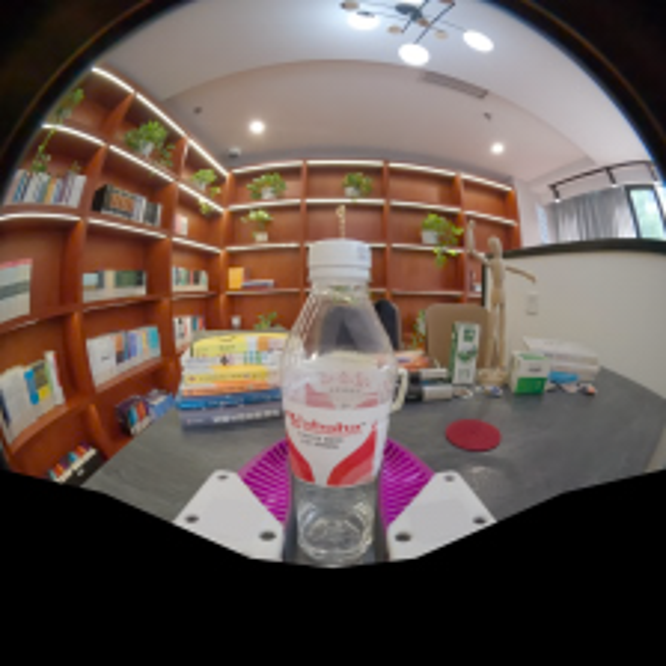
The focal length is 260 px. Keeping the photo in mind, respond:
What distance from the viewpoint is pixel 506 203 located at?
2.283 meters

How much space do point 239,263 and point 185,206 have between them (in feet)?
2.835

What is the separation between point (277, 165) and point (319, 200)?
60.6 cm

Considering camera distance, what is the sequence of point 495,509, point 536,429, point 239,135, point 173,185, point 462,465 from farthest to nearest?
point 239,135, point 173,185, point 536,429, point 462,465, point 495,509

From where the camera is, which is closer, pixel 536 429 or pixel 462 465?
pixel 462 465

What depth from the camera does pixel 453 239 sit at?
7.244ft

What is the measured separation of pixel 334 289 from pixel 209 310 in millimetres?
2794

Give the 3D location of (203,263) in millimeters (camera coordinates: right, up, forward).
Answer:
(-1353, 716, 2391)

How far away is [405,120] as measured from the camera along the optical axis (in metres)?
1.560

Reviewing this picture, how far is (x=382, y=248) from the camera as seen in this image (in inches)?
94.58

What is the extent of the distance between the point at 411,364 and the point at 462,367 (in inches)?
4.44

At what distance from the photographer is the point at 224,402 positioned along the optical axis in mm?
365

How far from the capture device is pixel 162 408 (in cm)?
146.0

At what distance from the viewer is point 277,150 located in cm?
209.4

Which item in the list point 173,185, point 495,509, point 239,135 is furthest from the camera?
point 239,135

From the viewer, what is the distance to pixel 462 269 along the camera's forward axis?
232.7cm

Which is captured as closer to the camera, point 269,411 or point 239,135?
point 269,411

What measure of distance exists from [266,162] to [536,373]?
2.809 m

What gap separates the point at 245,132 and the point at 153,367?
6.870ft

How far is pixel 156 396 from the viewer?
151.0 cm

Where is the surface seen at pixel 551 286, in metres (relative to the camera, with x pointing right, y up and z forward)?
(0.903, 0.188, 0.775)

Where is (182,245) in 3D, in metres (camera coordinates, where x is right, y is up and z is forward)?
(-1.280, 0.735, 1.841)

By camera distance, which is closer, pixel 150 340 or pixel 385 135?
pixel 150 340
